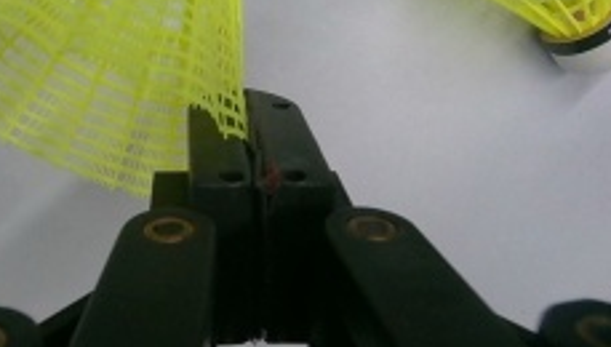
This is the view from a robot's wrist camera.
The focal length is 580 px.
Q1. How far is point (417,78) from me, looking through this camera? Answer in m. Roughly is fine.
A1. ~0.22 m.

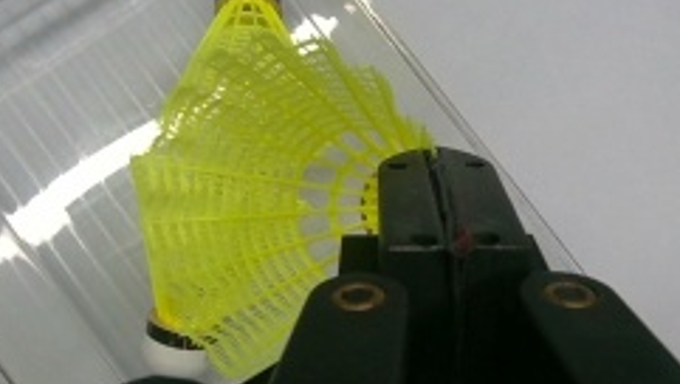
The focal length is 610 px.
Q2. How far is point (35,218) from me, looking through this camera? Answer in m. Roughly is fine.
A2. ~0.26 m.

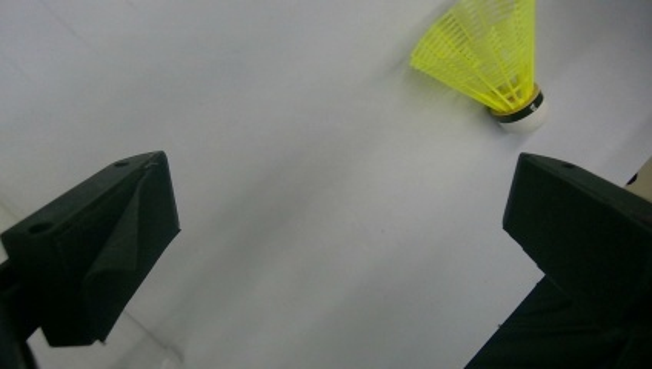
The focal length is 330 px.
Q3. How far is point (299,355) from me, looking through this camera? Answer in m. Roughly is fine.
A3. ~0.19 m.

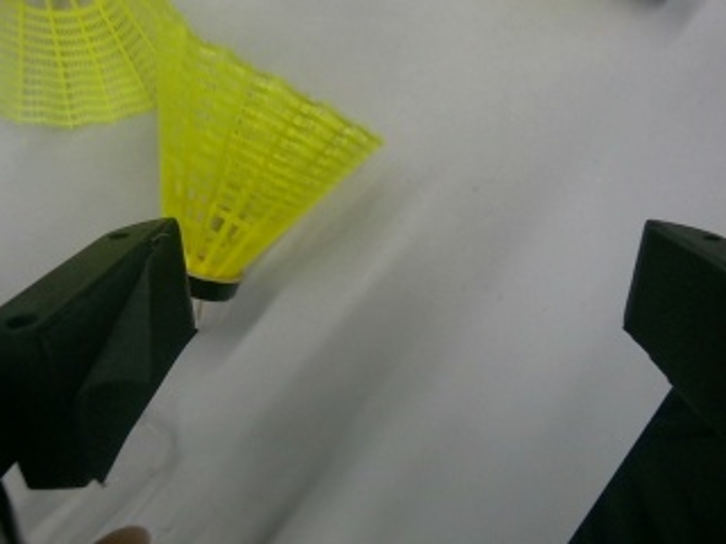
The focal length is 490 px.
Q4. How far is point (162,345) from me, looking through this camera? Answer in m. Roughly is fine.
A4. ~0.09 m.

